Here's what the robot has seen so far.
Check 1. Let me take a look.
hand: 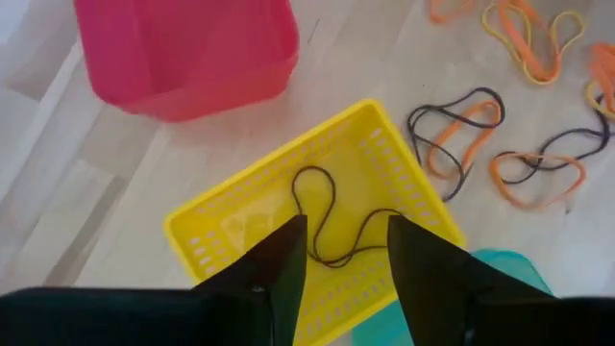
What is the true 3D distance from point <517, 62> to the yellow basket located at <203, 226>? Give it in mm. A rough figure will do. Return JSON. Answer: {"result_mm": 287}
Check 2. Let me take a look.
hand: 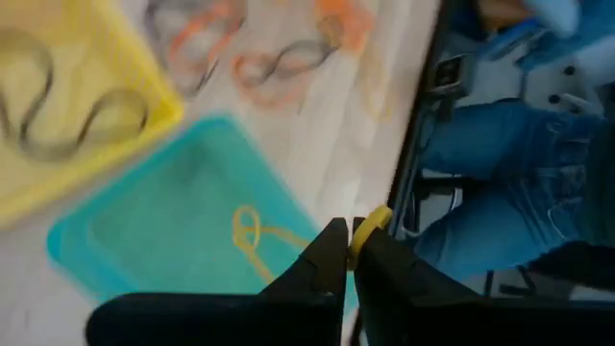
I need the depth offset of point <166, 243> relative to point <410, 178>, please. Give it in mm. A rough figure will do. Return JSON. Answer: {"result_mm": -138}
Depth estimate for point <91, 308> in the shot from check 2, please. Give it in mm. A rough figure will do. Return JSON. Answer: {"result_mm": 219}
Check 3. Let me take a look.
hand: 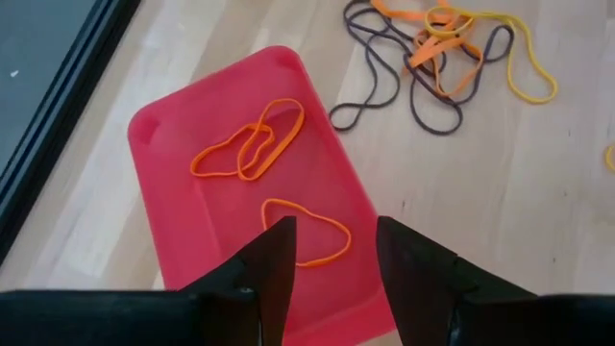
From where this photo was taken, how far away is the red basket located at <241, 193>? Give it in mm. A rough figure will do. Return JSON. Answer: {"result_mm": 250}
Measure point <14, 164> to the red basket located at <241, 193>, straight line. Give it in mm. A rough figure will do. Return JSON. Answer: {"result_mm": 214}
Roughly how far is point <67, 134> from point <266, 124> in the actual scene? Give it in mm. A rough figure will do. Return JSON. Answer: {"result_mm": 200}
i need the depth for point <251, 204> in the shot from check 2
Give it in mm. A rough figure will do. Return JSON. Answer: {"result_mm": 281}
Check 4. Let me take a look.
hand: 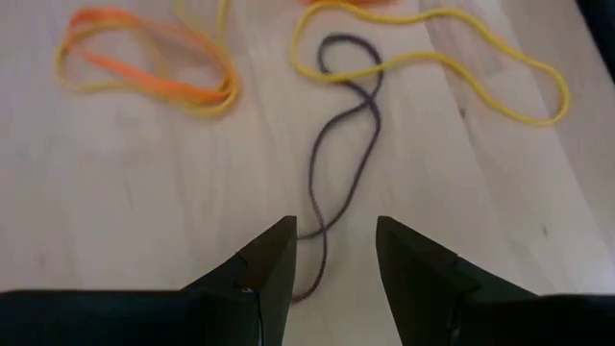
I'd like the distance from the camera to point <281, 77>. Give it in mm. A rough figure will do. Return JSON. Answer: {"result_mm": 151}
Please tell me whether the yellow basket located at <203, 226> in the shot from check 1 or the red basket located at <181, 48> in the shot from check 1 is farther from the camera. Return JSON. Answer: {"result": "red basket"}
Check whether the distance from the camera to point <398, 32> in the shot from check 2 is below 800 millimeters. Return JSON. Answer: {"result": true}
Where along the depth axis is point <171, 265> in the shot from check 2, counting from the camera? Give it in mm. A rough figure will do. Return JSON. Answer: {"result_mm": 245}
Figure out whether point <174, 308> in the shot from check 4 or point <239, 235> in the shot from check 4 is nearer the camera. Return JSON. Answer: {"result": "point <174, 308> in the shot from check 4"}
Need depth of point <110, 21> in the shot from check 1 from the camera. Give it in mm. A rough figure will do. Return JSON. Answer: {"result_mm": 224}
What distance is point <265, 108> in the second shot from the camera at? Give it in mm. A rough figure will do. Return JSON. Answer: {"result_mm": 291}
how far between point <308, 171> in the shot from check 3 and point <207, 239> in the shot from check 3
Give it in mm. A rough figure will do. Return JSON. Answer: {"result_mm": 94}
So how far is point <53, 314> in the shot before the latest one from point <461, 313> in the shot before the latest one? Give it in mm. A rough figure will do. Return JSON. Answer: {"result_mm": 62}
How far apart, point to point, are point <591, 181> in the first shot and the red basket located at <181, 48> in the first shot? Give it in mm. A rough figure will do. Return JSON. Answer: {"result_mm": 354}
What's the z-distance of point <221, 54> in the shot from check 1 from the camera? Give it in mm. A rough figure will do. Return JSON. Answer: {"result_mm": 251}
